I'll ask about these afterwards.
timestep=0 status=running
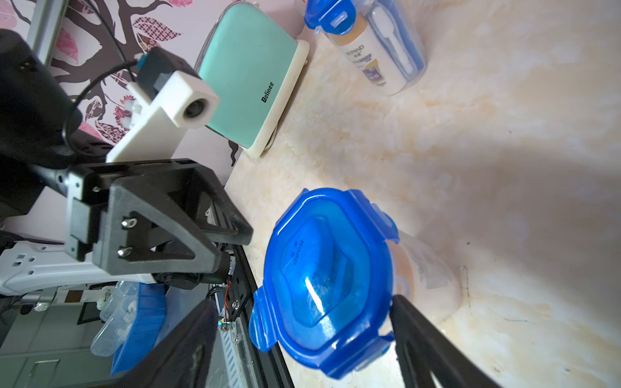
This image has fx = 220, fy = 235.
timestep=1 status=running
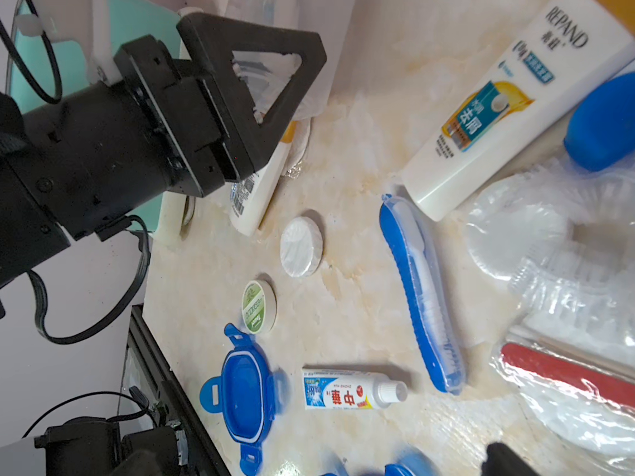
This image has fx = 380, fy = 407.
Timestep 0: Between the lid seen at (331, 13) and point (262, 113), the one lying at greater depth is point (262, 113).
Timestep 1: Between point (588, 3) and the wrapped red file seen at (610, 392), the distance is 13.8 cm.
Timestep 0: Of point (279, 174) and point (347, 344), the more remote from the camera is point (279, 174).
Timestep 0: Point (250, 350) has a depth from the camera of 35.7 cm.
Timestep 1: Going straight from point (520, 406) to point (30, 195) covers 23.3 cm.
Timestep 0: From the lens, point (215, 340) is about 8.4 cm away.
